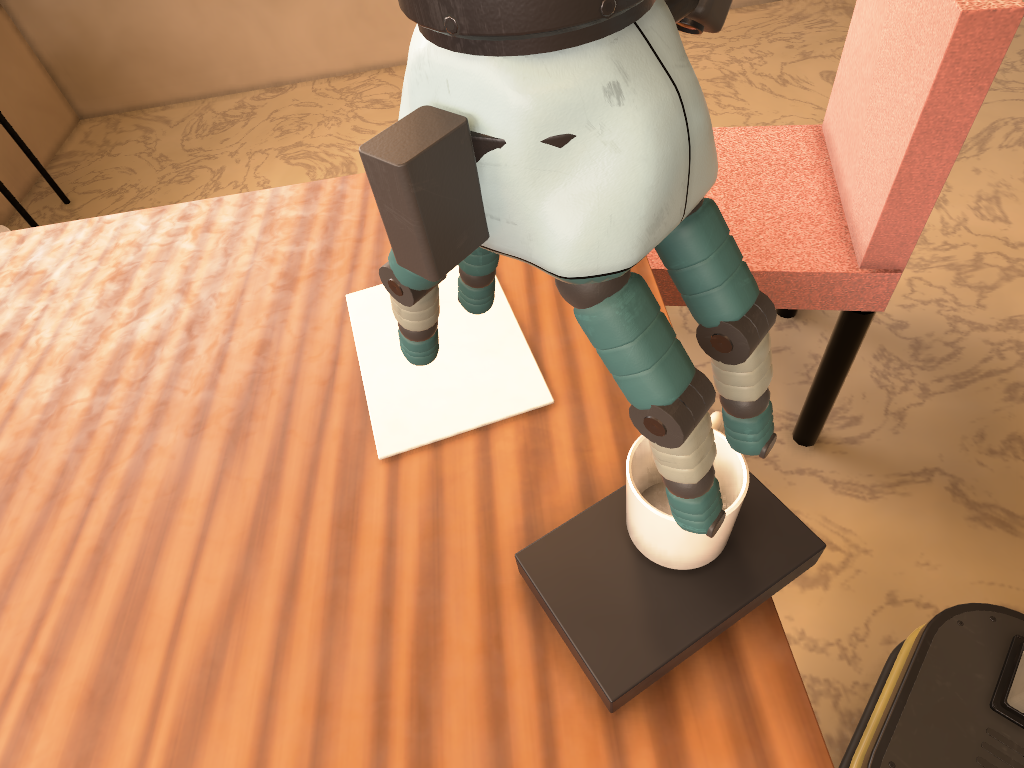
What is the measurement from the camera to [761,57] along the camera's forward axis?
264.4 centimetres

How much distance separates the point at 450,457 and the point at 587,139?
0.547 meters

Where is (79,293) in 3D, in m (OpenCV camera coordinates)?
(-0.642, -0.134, 0.922)

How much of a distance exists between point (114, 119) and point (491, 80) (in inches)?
146.58

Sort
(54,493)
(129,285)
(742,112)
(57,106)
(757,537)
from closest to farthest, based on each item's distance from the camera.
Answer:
1. (757,537)
2. (54,493)
3. (129,285)
4. (742,112)
5. (57,106)

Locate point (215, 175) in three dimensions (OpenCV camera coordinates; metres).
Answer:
(-1.232, -0.866, 2.580)

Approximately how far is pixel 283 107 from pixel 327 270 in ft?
8.042

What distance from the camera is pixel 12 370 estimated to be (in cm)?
83.1

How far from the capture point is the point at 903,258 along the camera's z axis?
102.0cm

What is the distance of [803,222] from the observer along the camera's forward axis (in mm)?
1141

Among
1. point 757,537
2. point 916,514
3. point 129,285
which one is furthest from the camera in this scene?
point 916,514

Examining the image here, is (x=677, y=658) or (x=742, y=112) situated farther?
(x=742, y=112)

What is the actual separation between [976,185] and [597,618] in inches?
85.56

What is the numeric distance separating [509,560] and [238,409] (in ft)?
1.260

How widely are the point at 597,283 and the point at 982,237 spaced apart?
2171mm

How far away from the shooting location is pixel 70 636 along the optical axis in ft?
1.908

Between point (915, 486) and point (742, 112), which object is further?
point (742, 112)

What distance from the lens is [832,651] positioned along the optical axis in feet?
3.826

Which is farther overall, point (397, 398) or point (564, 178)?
point (397, 398)

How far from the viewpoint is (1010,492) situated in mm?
1317

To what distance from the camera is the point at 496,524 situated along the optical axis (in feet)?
1.971

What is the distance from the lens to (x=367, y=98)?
112.42 inches

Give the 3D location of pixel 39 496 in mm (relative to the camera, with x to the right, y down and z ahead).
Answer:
(-526, 125, 691)
